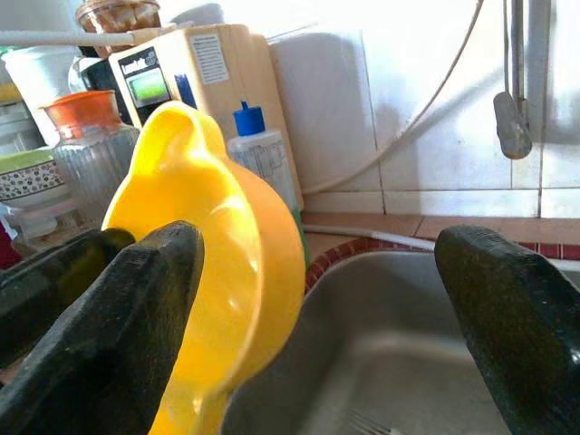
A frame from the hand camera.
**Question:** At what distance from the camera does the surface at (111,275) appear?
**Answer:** 67 millimetres

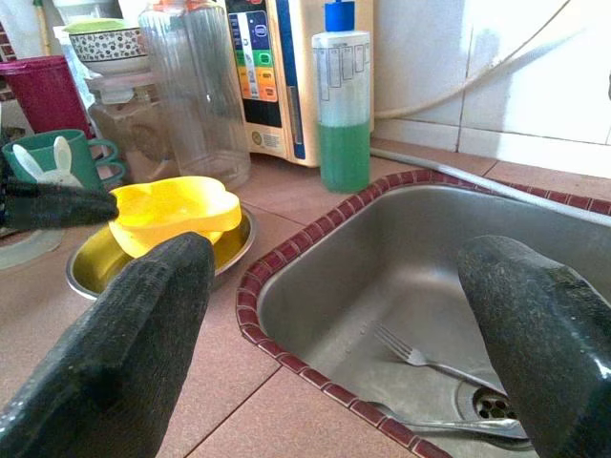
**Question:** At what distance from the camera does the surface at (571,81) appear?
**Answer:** 427 millimetres

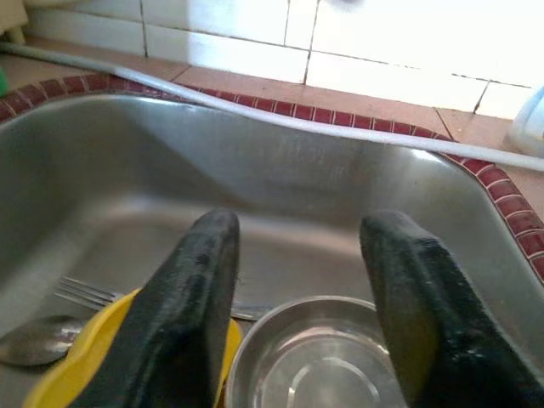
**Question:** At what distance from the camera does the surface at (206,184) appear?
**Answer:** 382 millimetres

